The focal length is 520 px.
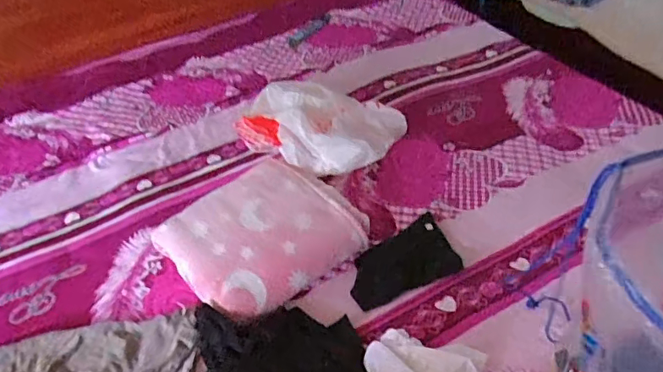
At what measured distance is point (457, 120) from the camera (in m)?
1.509

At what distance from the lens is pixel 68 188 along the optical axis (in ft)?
4.690

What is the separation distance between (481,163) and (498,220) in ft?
0.588

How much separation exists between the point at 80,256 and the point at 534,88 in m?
1.325

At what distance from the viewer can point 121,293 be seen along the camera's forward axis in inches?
45.05

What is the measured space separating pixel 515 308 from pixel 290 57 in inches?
47.06

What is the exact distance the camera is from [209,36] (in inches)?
79.08

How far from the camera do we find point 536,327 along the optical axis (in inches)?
37.01

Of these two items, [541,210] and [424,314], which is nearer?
[424,314]

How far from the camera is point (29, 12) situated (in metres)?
1.878

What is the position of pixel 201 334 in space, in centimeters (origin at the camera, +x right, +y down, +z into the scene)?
(-24.5, 28.0, 97.7)

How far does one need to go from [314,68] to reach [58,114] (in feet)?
2.779

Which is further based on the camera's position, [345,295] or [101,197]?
[101,197]

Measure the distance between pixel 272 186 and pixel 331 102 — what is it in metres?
0.264

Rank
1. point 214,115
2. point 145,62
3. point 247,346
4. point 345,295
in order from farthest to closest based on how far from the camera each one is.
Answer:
point 145,62, point 214,115, point 345,295, point 247,346

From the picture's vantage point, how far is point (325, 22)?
76.20 inches

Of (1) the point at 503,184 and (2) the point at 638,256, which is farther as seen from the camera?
(1) the point at 503,184

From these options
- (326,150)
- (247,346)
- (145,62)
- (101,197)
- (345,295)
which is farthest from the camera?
(145,62)

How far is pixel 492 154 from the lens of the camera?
1.331m

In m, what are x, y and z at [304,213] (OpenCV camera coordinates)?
(-0.057, 0.057, 1.083)

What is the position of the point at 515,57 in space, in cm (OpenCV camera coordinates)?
(59.2, -41.2, 166.8)

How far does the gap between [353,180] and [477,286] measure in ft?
1.386

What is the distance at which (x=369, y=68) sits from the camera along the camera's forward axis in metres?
1.806
